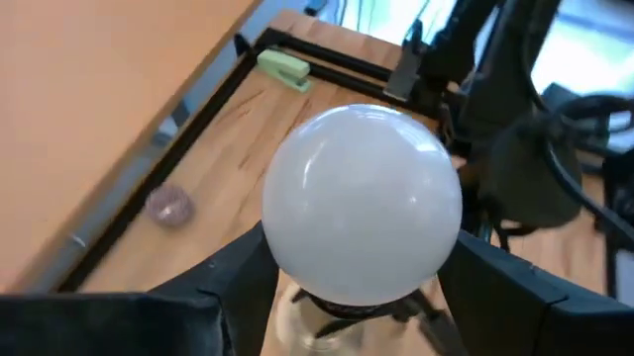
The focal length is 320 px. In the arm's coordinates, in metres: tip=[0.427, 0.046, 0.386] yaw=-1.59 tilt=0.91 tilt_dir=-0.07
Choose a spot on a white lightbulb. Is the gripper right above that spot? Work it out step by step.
White lightbulb: pixel (362, 199)
Spot straight below the gripper: (349, 236)
Gap right in the image ≈ -0.003 m
Gap up in the image ≈ -0.006 m (measured parallel to the ground, though from here the point appears above the landing spot)
Image right, in the arm's axes = (cos(yaw), sin(yaw)) = (cos(-1.59), sin(-1.59)) = (-0.019, -1.000)
Image up, in the arm's axes = (-sin(yaw), cos(yaw)) = (1.000, -0.019)
Move = gap right × image right + gap up × image up = -0.003 × (-0.019, -1.000) + (-0.006) × (1.000, -0.019) = (-0.006, 0.003) m
Target = tip + move = (0.427, 0.046) + (-0.006, 0.003) = (0.421, 0.049) m
Distance to move = √((-0.006)² + 0.003²) = 0.007 m
Lined up (within 0.02 m)? 0.007 < 0.02, so yes
